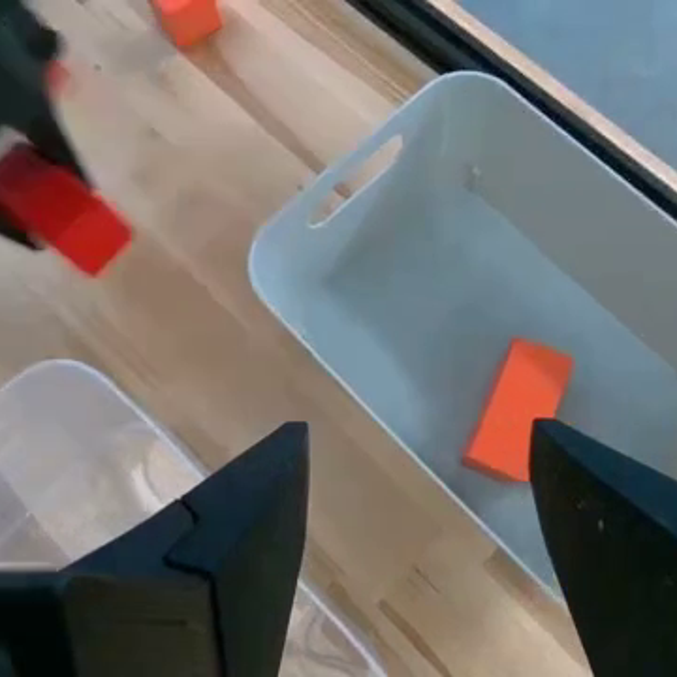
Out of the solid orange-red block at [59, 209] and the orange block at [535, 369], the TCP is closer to the orange block.
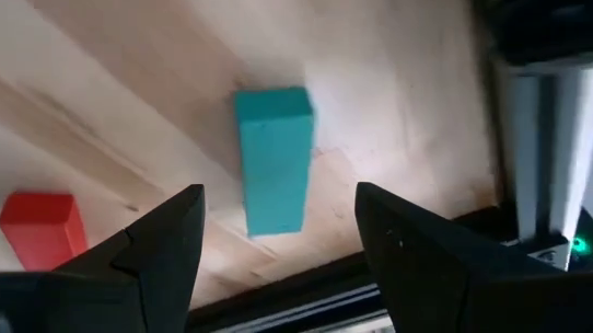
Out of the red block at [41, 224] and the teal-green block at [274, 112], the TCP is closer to the teal-green block.
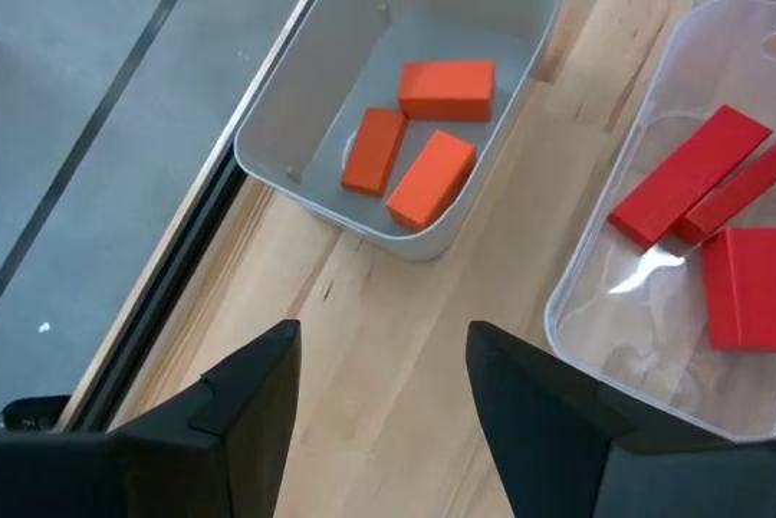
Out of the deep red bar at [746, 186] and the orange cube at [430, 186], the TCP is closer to the orange cube.
